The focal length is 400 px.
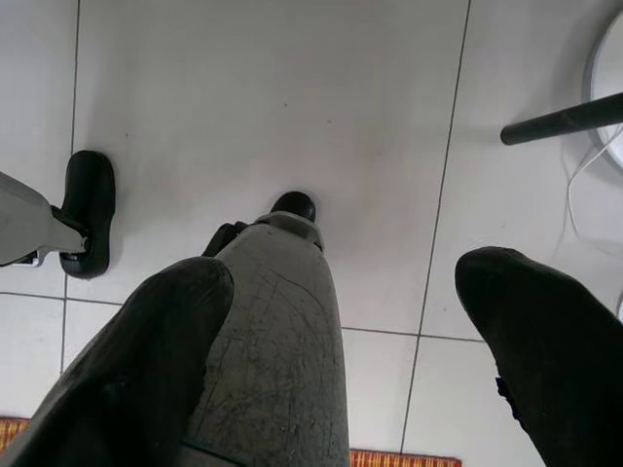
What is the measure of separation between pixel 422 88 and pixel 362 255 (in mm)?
247

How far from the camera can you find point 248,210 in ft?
1.841

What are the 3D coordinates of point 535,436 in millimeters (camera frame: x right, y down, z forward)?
(42, 39, 73)

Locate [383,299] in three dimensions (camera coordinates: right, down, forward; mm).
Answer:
(105, 104, 579)

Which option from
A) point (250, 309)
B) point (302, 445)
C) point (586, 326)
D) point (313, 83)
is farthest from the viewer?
point (313, 83)

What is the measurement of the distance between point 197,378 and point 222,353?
0.84 inches

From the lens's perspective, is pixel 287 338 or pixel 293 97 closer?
pixel 287 338

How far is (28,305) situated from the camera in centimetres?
58.9

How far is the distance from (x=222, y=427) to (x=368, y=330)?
20.74 inches

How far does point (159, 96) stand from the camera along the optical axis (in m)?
0.545

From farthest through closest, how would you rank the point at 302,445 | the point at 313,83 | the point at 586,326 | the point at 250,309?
the point at 313,83 → the point at 250,309 → the point at 302,445 → the point at 586,326

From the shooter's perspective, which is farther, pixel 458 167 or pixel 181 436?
pixel 458 167

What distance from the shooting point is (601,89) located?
523 millimetres

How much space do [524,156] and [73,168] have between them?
2.062ft

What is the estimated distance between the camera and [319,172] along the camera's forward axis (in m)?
0.551

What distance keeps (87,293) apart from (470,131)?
599mm

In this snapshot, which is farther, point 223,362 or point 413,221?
point 413,221

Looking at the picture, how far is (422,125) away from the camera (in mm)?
547

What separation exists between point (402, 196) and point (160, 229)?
0.349 metres

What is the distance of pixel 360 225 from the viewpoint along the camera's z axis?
0.561 m

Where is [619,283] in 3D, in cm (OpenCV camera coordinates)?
(45.6, 8.1, 57.9)

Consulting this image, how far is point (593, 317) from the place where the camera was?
0.066m

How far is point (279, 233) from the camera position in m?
0.220
